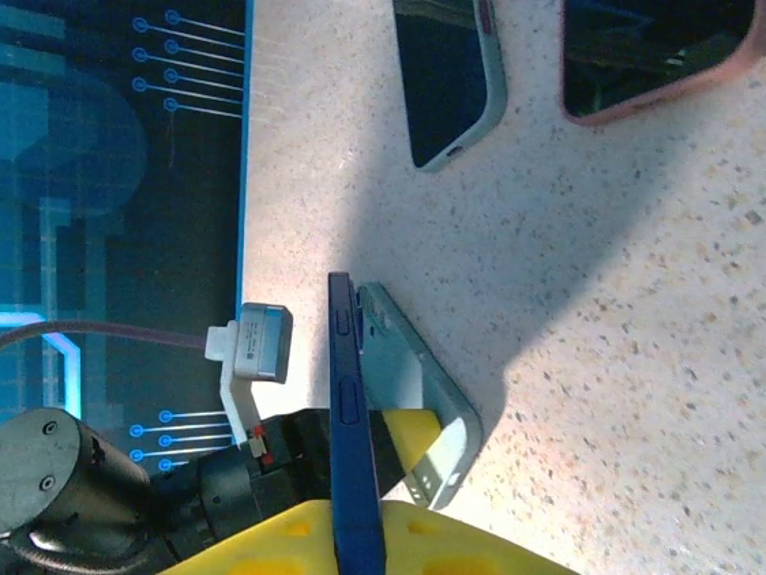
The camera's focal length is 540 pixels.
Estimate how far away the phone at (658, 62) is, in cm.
19.3
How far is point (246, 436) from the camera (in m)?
0.27
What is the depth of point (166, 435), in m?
0.78
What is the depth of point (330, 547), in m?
0.07
